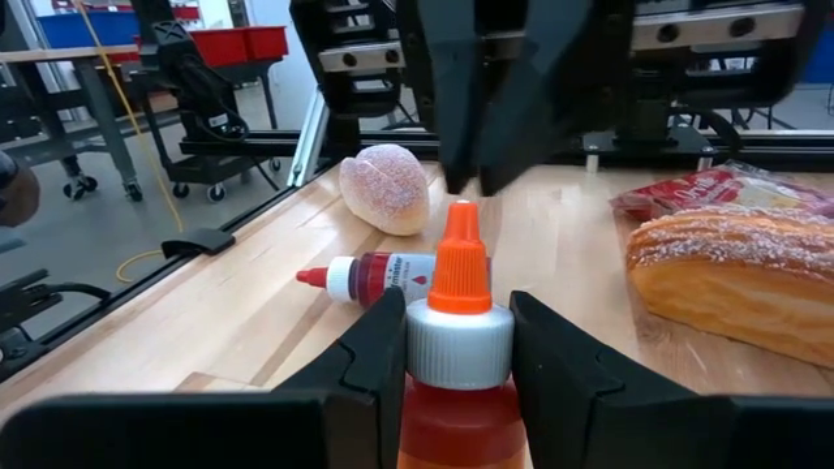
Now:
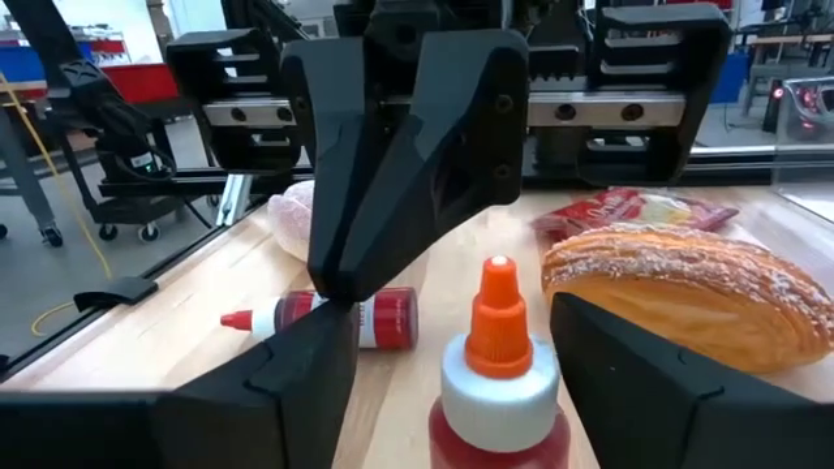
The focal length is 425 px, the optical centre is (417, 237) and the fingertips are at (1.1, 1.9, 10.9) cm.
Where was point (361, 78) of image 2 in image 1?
[471, 11]
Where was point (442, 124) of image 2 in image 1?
[556, 43]
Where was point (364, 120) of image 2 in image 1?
[475, 48]
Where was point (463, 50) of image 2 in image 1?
out of view
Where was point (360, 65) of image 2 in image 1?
[470, 1]
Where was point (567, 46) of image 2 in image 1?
out of view
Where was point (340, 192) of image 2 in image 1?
[461, 107]
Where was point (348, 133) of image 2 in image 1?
[463, 58]
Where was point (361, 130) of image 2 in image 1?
[474, 56]
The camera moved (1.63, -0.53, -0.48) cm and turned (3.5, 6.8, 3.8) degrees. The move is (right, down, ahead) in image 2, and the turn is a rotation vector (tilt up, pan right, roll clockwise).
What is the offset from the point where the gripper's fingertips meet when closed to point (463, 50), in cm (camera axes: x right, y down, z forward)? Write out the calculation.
Match in image 1: out of view, so can't triangulate
Depth ≈ 11.7 cm
Right of the camera = (x − centre x) × depth / focal length = (463 − 417) × 11.7 / 425 = 1.3 cm
Down from the camera = (y − centre y) × depth / focal length = (50 − 237) × 11.7 / 425 = -5.1 cm
Offset = (right, down, depth) − fingertips = (1.3, -5.1, 11.7) − (1.1, 1.9, 10.9) = (0.2, -7.0, 0.8) cm
Between the fingers? no
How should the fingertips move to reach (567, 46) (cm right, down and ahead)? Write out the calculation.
Match in image 1: out of view, so can't triangulate
Depth ≈ 13.7 cm
Right of the camera = (x − centre x) × depth / focal length = (567 − 417) × 13.7 / 425 = 4.8 cm
Down from the camera = (y − centre y) × depth / focal length = (46 − 237) × 13.7 / 425 = -6.2 cm
Offset = (right, down, depth) − fingertips = (4.8, -6.2, 13.7) − (1.1, 1.9, 10.9) = (3.7, -8.1, 2.8) cm
Between the fingers? no
